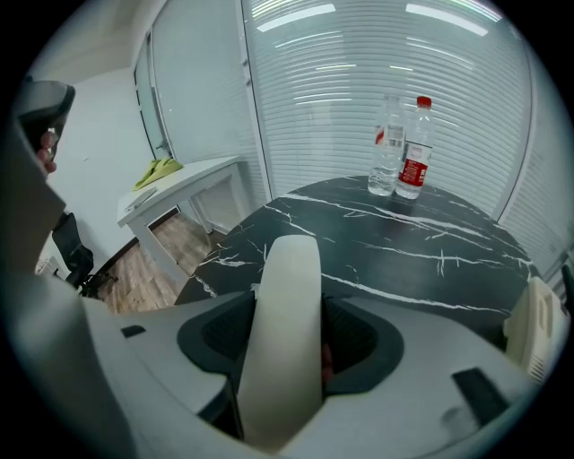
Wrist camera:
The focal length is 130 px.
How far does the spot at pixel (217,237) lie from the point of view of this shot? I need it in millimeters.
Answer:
Somewhere near 1380 millimeters.
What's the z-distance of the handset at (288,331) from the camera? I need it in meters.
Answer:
Maybe 0.07 meters.
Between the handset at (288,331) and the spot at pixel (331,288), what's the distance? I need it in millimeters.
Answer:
Around 68 millimeters.
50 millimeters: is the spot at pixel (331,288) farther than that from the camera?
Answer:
yes
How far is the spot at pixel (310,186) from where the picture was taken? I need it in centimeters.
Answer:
The depth is 33 centimeters.
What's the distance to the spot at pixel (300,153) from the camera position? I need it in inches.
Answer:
21 inches from the camera.
